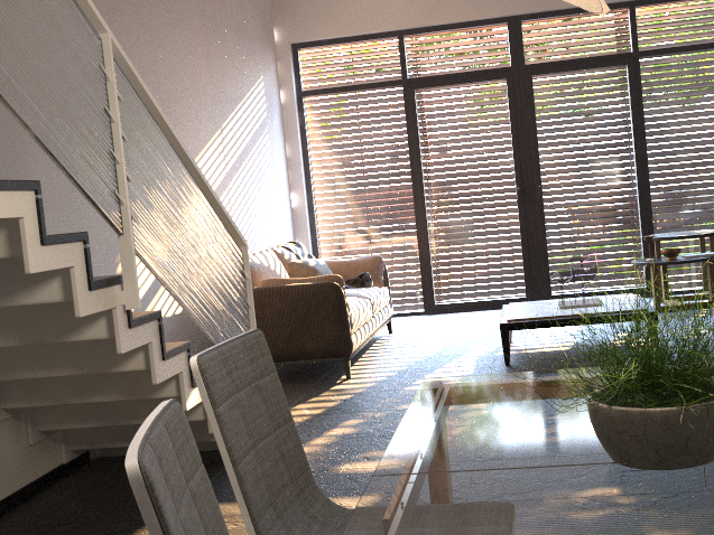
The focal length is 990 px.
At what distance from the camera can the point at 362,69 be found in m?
10.2

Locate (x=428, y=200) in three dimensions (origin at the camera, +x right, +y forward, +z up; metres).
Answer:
(0.74, 10.17, 0.68)

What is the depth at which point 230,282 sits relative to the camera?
475 centimetres

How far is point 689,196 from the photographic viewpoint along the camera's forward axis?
9743mm

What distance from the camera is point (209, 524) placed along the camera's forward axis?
4.81 feet

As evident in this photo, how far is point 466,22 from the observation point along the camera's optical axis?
32.5 ft

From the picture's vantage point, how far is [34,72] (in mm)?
2991

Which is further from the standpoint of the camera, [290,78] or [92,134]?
[290,78]

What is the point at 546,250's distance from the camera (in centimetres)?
994

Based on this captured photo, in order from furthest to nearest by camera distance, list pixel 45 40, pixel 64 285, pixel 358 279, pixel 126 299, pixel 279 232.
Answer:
pixel 279 232, pixel 358 279, pixel 126 299, pixel 64 285, pixel 45 40

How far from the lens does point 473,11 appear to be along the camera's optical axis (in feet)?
32.1

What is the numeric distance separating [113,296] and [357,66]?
7036 millimetres

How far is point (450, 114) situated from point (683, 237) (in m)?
2.65

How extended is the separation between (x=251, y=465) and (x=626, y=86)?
27.9 feet

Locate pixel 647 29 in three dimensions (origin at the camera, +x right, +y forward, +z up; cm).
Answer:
(285, 968, 234)

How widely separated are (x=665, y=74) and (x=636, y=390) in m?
8.75

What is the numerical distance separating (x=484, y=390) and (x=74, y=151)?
162 centimetres

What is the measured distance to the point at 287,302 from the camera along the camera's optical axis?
22.4 ft

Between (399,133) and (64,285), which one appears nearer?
(64,285)

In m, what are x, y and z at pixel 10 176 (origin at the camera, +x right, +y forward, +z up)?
(-1.63, 4.68, 0.43)

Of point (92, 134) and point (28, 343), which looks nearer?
point (92, 134)

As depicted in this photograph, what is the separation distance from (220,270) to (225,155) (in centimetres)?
364

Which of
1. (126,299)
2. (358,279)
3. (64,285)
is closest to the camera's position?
(64,285)
